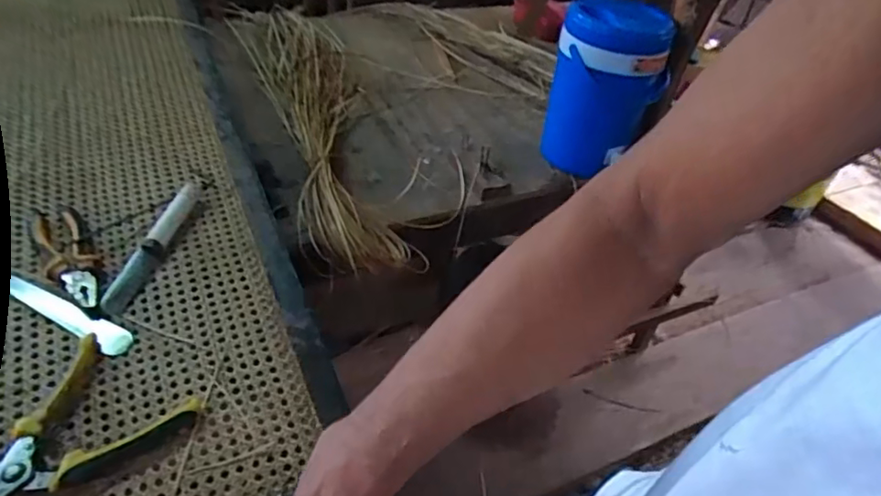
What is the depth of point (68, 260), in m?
0.62
